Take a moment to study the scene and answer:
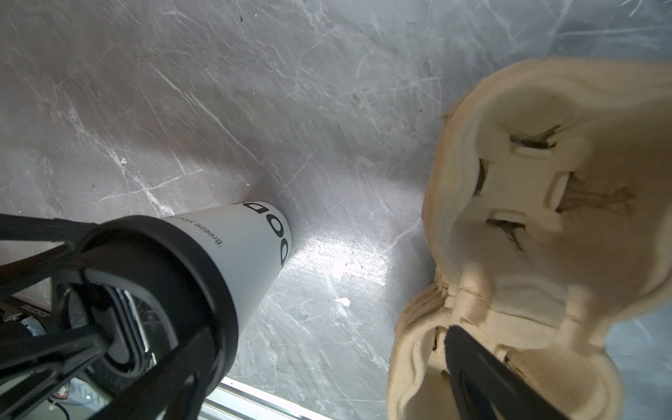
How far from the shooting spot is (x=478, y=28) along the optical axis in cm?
15.1

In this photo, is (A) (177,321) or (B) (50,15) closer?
(A) (177,321)

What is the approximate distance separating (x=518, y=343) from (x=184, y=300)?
158mm

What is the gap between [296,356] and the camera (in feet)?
0.757

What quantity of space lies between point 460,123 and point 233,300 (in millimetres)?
126

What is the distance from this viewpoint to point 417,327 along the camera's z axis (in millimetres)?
129

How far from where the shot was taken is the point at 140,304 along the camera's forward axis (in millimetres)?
91

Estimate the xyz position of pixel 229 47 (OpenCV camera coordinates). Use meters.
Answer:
(-0.079, -0.117, 0.188)

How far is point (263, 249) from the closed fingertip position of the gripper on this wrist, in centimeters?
7.1

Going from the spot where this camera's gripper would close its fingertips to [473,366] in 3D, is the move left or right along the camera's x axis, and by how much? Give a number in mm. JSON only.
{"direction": "right", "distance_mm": 47}

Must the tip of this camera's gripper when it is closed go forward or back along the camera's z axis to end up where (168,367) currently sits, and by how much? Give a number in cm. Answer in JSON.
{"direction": "back", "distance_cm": 2.3}

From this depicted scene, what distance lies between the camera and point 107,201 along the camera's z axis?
24.8cm

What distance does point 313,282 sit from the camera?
8.33 inches

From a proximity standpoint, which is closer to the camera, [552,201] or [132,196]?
[552,201]

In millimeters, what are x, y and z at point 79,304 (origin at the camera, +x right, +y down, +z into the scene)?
(-101, 38, 95)

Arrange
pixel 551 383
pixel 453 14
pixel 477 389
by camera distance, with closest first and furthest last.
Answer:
pixel 477 389, pixel 551 383, pixel 453 14

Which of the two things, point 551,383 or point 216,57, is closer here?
point 551,383

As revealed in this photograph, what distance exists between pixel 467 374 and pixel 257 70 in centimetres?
21.4

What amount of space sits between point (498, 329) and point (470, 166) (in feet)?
0.259

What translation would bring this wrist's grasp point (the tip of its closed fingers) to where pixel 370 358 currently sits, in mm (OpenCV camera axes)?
(37, 79, 118)

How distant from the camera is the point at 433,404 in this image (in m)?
0.157

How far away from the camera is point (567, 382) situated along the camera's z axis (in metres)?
0.123

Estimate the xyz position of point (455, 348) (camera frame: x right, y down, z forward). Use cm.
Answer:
(4.7, 5.0, 8.8)

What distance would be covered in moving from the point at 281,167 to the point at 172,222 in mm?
100

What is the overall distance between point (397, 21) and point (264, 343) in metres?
0.281

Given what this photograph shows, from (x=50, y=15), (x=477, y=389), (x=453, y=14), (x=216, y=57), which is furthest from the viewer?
(x=50, y=15)

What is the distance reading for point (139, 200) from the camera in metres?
0.238
